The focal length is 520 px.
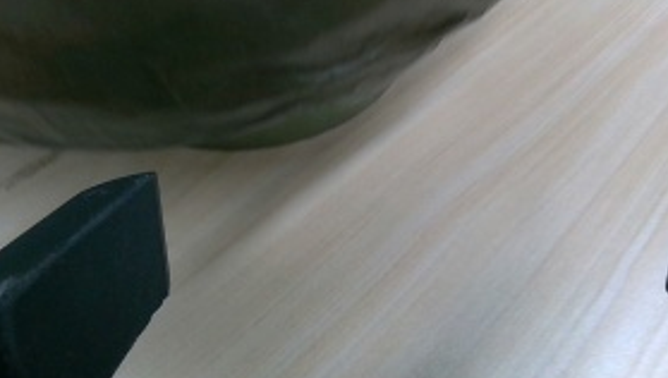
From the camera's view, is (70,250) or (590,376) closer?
(70,250)

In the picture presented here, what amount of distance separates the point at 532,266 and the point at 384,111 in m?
0.09

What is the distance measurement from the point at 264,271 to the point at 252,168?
4.6cm

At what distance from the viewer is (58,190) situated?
0.21 meters

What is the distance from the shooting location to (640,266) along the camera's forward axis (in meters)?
0.20

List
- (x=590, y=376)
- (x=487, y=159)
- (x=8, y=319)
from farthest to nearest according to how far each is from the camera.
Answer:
1. (x=487, y=159)
2. (x=590, y=376)
3. (x=8, y=319)

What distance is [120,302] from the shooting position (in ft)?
0.26

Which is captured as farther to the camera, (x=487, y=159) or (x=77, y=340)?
(x=487, y=159)

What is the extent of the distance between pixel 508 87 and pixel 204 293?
0.549 feet

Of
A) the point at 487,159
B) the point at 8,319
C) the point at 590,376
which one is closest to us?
the point at 8,319

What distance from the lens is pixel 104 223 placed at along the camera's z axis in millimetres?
75

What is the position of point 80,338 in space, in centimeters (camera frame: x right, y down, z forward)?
(-3.2, 1.9, 7.0)

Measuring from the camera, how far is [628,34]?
0.27 m

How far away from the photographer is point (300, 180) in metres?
0.22

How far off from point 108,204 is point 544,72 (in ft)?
0.76

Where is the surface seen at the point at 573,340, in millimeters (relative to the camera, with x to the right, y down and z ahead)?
(87, 55, 186)

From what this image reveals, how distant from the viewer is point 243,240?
204 mm

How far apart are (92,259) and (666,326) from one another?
20.0 cm

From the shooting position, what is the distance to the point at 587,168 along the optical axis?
0.23m

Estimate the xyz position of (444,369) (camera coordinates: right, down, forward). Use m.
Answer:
(0.038, 0.062, 0.181)

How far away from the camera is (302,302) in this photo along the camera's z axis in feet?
0.63

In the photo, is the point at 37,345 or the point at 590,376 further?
the point at 590,376

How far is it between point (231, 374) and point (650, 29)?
271 mm
